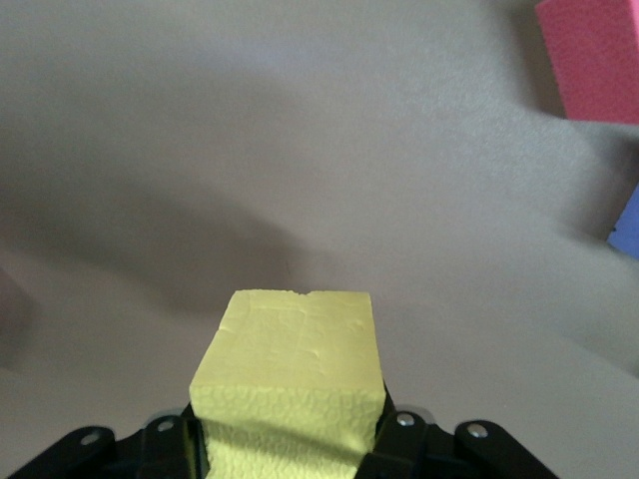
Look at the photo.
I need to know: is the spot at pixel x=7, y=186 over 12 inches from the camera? No.
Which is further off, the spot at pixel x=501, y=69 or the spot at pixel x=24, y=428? The spot at pixel x=24, y=428.
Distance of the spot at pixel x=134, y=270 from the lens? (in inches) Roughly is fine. 9 inches.
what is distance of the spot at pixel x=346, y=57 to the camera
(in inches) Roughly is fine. 8 inches.
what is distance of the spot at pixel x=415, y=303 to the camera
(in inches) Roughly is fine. 10 inches.
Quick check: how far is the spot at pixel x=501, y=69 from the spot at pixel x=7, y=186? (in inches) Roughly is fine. 11 inches.
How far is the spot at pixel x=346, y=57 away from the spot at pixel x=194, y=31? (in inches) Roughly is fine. 3 inches.
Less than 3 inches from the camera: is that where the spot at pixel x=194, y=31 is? No.
